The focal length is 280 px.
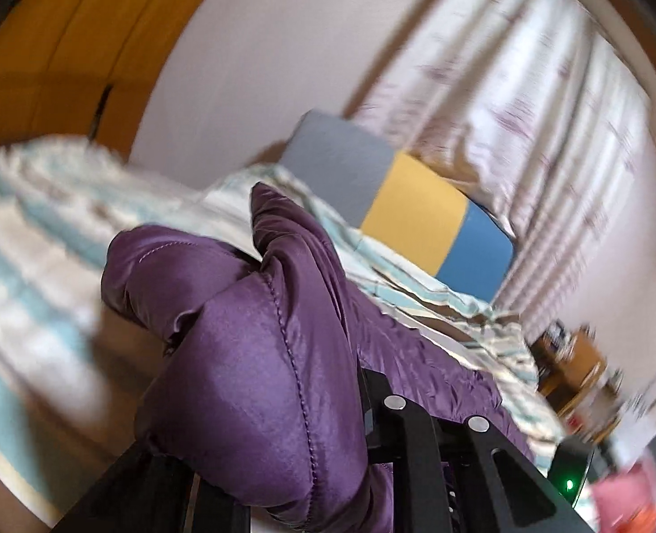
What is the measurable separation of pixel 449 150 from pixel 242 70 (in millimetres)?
1036

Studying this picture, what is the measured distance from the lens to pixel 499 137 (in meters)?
0.942

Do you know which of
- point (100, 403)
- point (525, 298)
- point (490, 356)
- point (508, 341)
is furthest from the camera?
point (525, 298)

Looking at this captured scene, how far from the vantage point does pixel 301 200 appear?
2.904 feet

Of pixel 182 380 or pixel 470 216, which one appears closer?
pixel 182 380

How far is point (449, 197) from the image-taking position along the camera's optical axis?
3.396ft

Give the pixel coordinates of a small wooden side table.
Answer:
(571, 369)

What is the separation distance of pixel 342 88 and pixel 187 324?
132.7 cm

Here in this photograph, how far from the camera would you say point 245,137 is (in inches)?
46.84

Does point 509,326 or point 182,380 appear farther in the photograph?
point 509,326

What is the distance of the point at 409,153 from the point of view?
3.672 feet

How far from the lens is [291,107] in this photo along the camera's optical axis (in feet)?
3.711

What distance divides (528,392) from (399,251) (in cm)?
68.2

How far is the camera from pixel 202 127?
1171mm

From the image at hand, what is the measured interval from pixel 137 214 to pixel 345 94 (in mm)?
1112

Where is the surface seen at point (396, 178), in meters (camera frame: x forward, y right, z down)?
(0.982, 0.258, -0.331)

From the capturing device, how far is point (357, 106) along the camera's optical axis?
1117 mm

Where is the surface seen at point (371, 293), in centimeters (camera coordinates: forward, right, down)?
(58.2, 9.2, 5.6)
